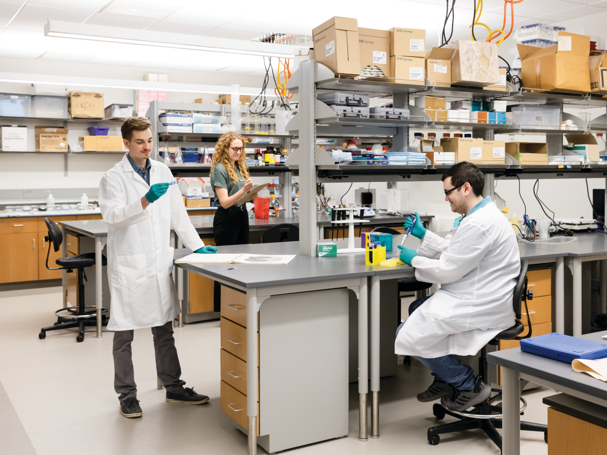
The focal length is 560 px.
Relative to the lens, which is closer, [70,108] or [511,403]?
[511,403]

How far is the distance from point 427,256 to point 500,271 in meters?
0.46

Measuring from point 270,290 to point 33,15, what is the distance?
4.25m

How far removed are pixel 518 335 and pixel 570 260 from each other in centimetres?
80

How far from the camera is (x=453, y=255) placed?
2489 millimetres

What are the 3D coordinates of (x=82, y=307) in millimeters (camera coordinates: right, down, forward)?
(-1868, 679, 4781)

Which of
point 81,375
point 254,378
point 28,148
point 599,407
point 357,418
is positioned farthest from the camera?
point 28,148

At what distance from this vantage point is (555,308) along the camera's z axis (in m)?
3.24

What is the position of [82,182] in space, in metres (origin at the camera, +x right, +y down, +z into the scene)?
(-2.91, -0.60, 7.48)

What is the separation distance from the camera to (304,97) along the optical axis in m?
3.06

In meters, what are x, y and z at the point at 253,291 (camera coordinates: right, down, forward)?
(-0.21, 0.27, 2.38)

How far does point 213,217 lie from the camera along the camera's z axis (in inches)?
215

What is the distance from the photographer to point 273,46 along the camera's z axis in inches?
177

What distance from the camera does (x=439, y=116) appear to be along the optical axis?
350 cm

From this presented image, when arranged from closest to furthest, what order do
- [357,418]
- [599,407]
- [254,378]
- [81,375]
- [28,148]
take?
[599,407] < [254,378] < [357,418] < [81,375] < [28,148]

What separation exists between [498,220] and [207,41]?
2625mm

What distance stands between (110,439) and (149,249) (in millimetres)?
925

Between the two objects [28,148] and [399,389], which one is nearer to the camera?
[399,389]

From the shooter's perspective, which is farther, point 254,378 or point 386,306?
point 386,306

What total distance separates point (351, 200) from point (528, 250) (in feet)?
14.1

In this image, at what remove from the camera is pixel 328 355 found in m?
2.63

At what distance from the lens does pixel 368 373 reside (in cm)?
280

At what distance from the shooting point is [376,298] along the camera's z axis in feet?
8.87
